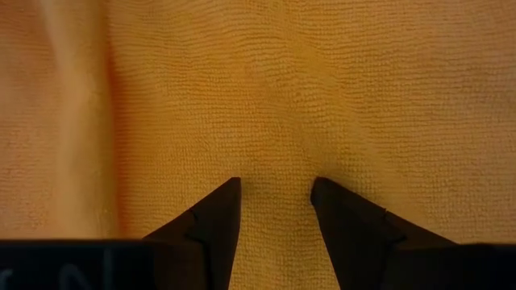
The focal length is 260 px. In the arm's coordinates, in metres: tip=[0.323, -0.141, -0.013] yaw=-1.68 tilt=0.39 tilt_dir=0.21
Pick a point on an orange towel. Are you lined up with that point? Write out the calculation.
Orange towel: pixel (274, 121)
Spot straight below the gripper: (283, 192)
Gap right in the image ≈ -0.003 m
Gap up in the image ≈ 0.030 m
Image right, in the arm's axes = (cos(yaw), sin(yaw)) = (cos(-1.68), sin(-1.68)) = (-0.109, -0.994)
Image up, in the arm's axes = (-sin(yaw), cos(yaw)) = (0.994, -0.109)
Move = gap right · image right + gap up · image up = -0.003 · (-0.109, -0.994) + 0.030 · (0.994, -0.109) = (0.030, 0.000) m
Target = tip + move = (0.323, -0.141) + (0.030, 0.000) = (0.353, -0.141) m
Length of the move = √(0.030² + 0.000²) = 0.030 m
Lined up (within 0.02 m)? 0.030 ≥ 0.02, so no
